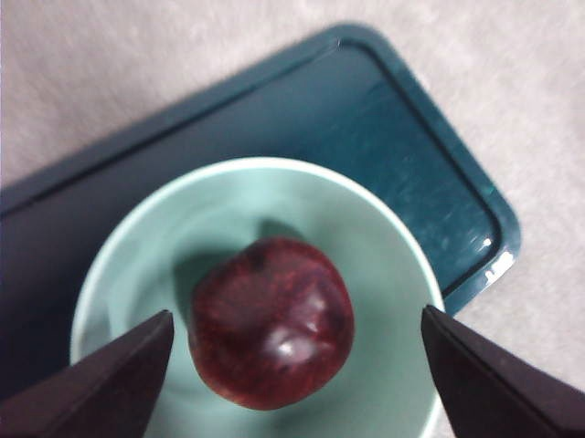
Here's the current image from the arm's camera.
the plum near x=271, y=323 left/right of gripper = left
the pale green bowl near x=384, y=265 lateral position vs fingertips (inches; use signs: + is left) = -1.3
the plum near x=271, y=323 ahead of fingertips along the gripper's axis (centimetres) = 1.1
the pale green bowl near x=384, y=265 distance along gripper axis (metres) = 0.043
